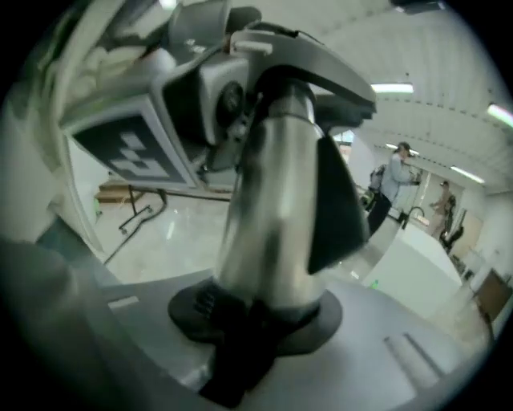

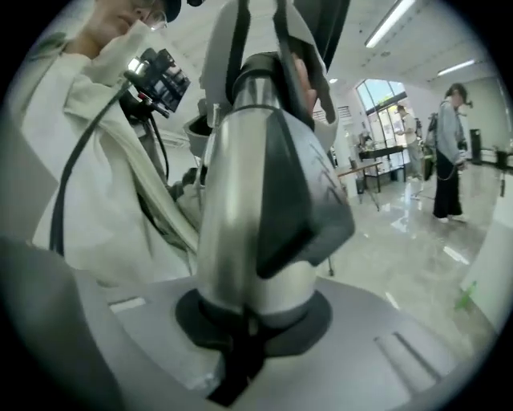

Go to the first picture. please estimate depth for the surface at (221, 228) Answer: 1.25 meters
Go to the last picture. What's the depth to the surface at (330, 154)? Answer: 2.50 meters
